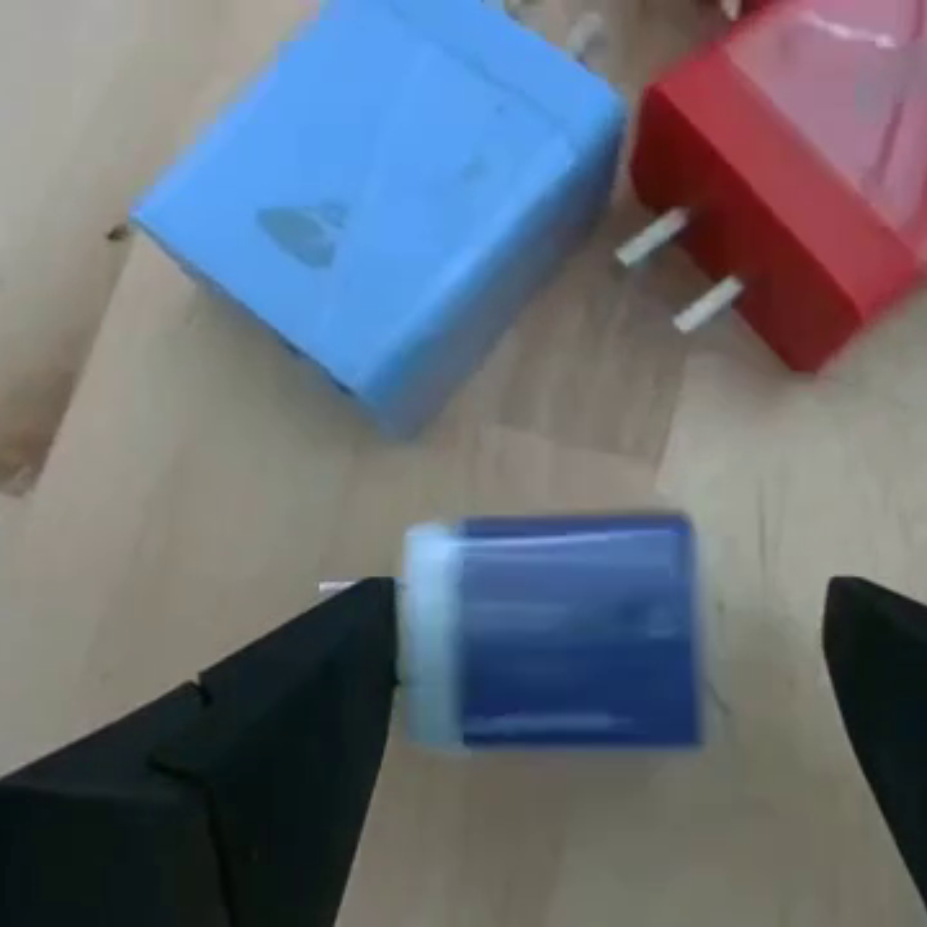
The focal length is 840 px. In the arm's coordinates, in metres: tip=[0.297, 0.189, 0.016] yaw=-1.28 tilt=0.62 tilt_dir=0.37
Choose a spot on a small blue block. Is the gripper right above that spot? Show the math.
Small blue block: at (552, 632)
Going straight down, the gripper lands at: (610, 608)
Gap right in the image ≈ -0.007 m
Gap up in the image ≈ -0.004 m
Image right, in the arm's axes = (cos(yaw), sin(yaw)) = (cos(-1.28), sin(-1.28)) = (0.287, -0.958)
Image up, in the arm's axes = (-sin(yaw), cos(yaw)) = (0.958, 0.287)
Move = gap right × image right + gap up × image up = -0.007 × (0.287, -0.958) + (-0.004) × (0.958, 0.287) = (-0.006, 0.006) m
New position = tip + move = (0.297, 0.189) + (-0.006, 0.006) = (0.291, 0.195) m
Distance to move = √((-0.006)² + 0.006²) = 0.008 m
Lined up (within 0.02 m)? 0.008 < 0.02, so yes
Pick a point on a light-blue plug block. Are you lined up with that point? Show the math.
Light-blue plug block: at (377, 191)
Going straight down, the gripper lands at: (610, 608)
Gap right in the image ≈ -0.028 m
Gap up in the image ≈ 0.051 m
Image right, in the arm's axes = (cos(yaw), sin(yaw)) = (cos(-1.28), sin(-1.28)) = (0.287, -0.958)
Image up, in the arm's axes = (-sin(yaw), cos(yaw)) = (0.958, 0.287)
Move = gap right × image right + gap up × image up = -0.028 × (0.287, -0.958) + 0.051 × (0.958, 0.287) = (0.041, 0.041) m
New position = tip + move = (0.297, 0.189) + (0.041, 0.041) = (0.338, 0.230) m
Distance to move = √(0.041² + 0.041²) = 0.058 m
Lined up (within 0.02 m)? 0.058 ≥ 0.02, so no
